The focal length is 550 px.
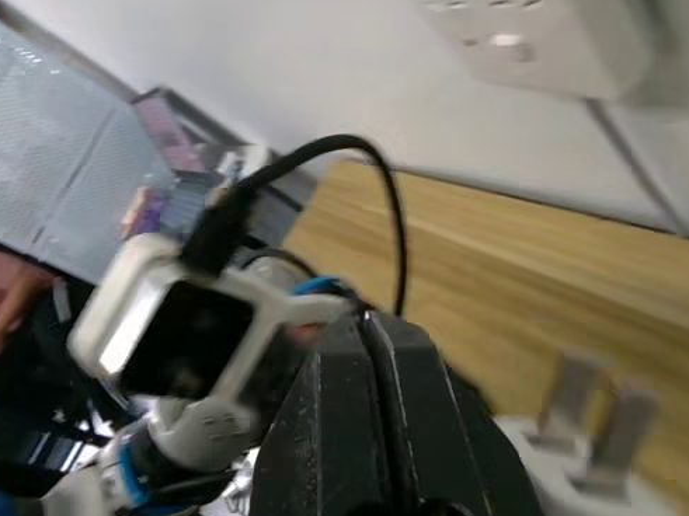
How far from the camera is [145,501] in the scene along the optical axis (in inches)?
11.65

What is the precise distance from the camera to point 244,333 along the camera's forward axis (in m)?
0.186

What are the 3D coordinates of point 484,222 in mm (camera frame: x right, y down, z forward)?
(125, -32, 499)

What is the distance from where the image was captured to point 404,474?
0.206 feet

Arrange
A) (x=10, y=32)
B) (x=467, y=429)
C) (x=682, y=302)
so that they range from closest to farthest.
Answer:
(x=467, y=429) → (x=682, y=302) → (x=10, y=32)

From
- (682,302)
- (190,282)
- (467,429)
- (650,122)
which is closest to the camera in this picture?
(467,429)

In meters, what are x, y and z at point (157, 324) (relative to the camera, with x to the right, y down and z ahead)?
(-0.056, 0.020, 0.162)

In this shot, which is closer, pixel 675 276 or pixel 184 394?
pixel 184 394

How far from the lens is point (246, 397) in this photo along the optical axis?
0.195m

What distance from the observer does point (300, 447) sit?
6.5cm

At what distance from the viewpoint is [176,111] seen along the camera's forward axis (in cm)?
104.2

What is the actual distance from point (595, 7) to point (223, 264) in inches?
5.83

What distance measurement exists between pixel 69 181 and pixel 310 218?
0.837 metres

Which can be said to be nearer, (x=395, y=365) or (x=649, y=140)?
(x=395, y=365)

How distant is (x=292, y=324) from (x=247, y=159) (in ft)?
2.894

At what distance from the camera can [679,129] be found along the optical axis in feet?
0.886

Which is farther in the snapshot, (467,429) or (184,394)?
(184,394)

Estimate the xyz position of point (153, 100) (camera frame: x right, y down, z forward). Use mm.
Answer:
(-381, -315, 1081)

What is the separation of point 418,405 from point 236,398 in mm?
136

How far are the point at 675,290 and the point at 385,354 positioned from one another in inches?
13.34

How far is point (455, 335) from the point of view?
0.460 m

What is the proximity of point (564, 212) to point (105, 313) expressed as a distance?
37.8 centimetres

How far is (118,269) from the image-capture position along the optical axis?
0.166 meters
